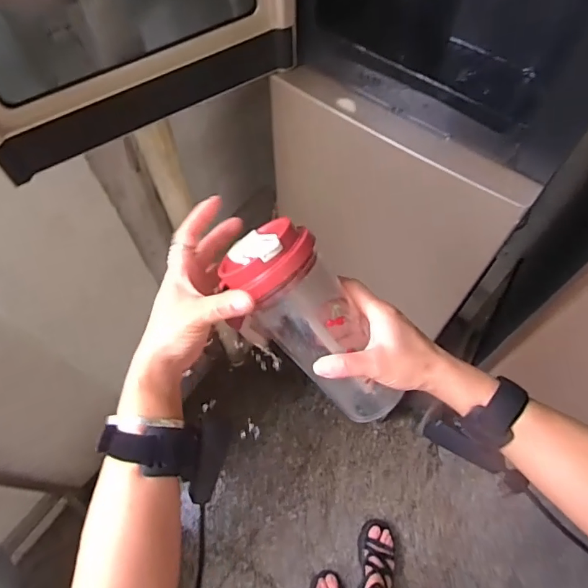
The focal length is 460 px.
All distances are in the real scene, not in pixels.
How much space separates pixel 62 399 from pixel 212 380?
606mm

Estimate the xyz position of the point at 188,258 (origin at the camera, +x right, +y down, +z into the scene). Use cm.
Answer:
(-8.7, -2.9, 38.0)

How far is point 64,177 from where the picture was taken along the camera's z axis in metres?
0.668

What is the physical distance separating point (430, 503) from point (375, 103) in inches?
48.79

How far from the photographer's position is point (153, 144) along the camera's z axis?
2.109 ft

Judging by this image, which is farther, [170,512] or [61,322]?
[61,322]

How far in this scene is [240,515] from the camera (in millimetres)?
1369

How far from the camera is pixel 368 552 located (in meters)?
1.257

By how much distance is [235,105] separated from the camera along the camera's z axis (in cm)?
102.2

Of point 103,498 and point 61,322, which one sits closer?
point 103,498

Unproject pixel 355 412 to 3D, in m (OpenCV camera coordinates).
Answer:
(0.058, 0.113, 0.440)

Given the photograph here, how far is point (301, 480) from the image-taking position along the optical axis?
1413 mm

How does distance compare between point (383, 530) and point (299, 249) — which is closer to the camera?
point (299, 249)

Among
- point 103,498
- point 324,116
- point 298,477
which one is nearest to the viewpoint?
point 103,498

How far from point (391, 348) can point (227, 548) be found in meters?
1.202

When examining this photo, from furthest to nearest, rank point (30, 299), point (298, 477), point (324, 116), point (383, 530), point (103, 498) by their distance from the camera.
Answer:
point (298, 477) > point (383, 530) > point (30, 299) > point (324, 116) > point (103, 498)

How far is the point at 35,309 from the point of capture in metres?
0.721

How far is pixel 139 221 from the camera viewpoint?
2.892ft

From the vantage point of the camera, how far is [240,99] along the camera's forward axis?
102.0 cm

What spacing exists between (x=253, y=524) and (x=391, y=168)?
1159 millimetres

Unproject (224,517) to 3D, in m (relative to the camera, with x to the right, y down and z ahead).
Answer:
(-0.206, 0.659, 1.362)

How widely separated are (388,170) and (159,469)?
0.454m

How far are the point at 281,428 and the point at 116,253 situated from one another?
0.883 metres
